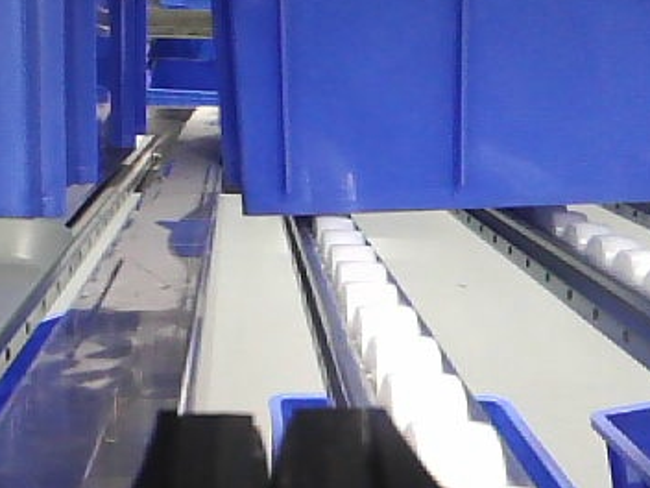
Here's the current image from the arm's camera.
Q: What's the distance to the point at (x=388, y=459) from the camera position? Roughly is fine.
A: approximately 97 mm
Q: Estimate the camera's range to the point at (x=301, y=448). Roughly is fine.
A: approximately 98 mm
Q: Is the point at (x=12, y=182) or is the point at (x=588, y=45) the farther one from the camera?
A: the point at (x=588, y=45)
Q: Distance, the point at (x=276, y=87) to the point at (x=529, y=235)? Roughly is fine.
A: approximately 194 mm
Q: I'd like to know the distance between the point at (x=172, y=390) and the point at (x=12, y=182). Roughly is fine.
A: approximately 154 mm
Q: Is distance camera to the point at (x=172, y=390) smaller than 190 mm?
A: no
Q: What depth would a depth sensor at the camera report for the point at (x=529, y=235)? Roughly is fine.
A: approximately 588 mm
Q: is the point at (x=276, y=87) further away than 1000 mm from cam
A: no
